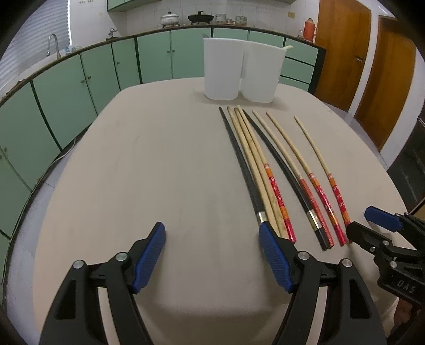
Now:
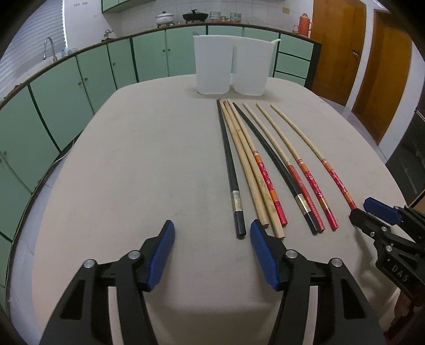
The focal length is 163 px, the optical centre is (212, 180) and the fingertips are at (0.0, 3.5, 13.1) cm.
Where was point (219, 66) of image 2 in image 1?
[228, 71]
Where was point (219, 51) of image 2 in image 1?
[230, 55]
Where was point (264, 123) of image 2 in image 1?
[275, 134]
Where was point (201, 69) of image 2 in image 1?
[210, 73]
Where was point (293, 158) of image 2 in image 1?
[304, 172]
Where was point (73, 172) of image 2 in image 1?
[73, 178]
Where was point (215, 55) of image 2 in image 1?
[225, 59]
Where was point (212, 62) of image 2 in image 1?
[221, 66]
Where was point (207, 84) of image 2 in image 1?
[216, 89]
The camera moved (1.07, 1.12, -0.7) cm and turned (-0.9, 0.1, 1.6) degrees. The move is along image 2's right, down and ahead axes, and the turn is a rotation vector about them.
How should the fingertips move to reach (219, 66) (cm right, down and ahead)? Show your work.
Same point in image 1: (228, 71)
Lens distortion: too large to triangulate
Estimated depth ≈ 24.1 cm
Right of the camera ≈ 1.2 cm
Down from the camera ≈ -20.4 cm
Offset = (right, down, depth) - fingertips = (1.2, -20.4, 24.1) - (0.0, 3.5, 13.1) = (1.2, -23.9, 11.0) cm
Is that point where the fingertips would close? no
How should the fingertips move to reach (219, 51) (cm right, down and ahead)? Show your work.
Same point in image 1: (230, 55)
Lens distortion: too large to triangulate
Estimated depth ≈ 21.5 cm
Right of the camera ≈ 1.3 cm
Down from the camera ≈ -22.2 cm
Offset = (right, down, depth) - fingertips = (1.3, -22.2, 21.5) - (0.0, 3.5, 13.1) = (1.3, -25.7, 8.4) cm
Is that point where the fingertips would close? no
